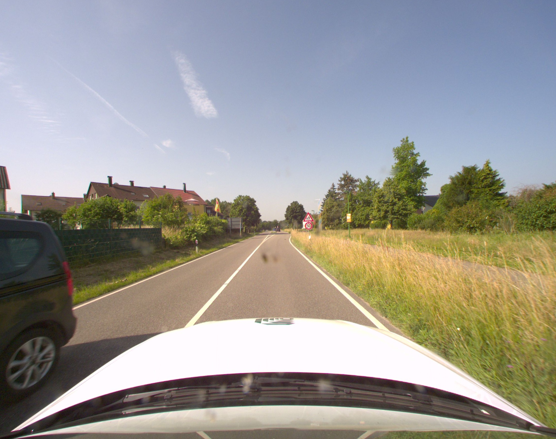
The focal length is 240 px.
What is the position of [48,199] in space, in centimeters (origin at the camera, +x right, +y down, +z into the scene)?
(-5428, -446, 5410)

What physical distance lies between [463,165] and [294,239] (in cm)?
2707

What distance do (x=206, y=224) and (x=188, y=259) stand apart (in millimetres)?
15435

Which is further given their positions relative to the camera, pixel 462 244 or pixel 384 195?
pixel 384 195

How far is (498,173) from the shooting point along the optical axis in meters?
30.3

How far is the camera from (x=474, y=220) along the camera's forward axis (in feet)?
64.2

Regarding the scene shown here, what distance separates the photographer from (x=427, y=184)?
1767 inches

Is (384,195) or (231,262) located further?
(384,195)

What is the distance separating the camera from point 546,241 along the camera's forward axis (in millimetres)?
8861

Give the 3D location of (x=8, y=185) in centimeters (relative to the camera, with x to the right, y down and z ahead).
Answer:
(-3452, -426, 2928)

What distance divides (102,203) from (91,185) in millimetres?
19920

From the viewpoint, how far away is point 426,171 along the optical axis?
4965 cm

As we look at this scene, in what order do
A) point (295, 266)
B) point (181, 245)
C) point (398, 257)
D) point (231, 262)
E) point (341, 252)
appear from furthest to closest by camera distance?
point (181, 245) → point (231, 262) → point (295, 266) → point (341, 252) → point (398, 257)

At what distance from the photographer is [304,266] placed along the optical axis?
934 cm

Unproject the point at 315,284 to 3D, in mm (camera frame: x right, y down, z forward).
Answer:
(986, 1734, 6371)

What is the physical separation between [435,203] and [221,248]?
48.7 metres

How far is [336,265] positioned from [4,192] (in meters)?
42.5

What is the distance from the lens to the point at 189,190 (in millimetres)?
59608

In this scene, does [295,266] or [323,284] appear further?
[295,266]

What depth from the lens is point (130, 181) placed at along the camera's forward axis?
49.7 meters

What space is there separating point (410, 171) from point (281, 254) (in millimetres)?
42445

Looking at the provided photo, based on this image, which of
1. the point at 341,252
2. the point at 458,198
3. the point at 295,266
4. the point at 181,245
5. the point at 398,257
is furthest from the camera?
the point at 458,198

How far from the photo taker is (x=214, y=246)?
21956mm
